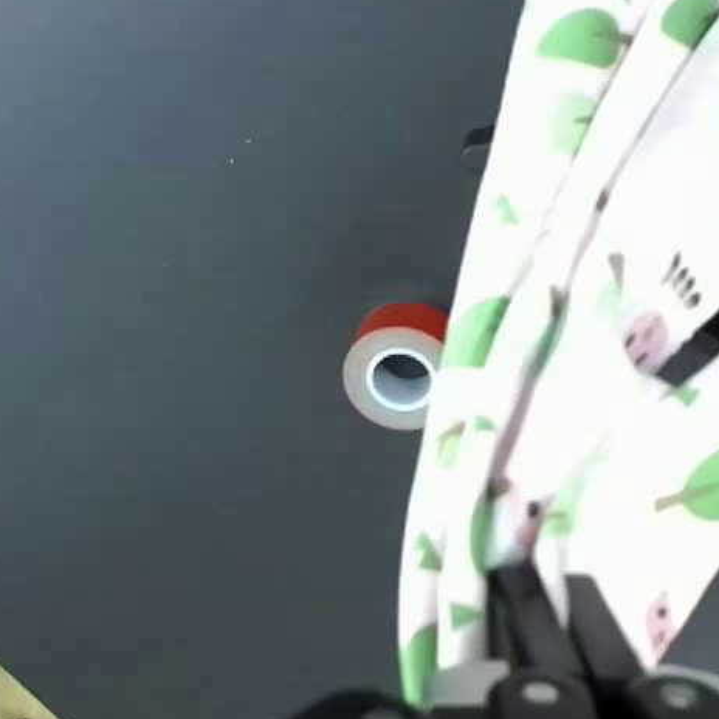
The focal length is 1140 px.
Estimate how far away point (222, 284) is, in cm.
51.3
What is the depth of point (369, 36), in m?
0.43
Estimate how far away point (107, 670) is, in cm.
69.4
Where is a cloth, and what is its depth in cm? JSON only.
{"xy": [622, 478], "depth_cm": 17.0}
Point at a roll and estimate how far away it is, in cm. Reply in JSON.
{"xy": [402, 333], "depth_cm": 48.6}
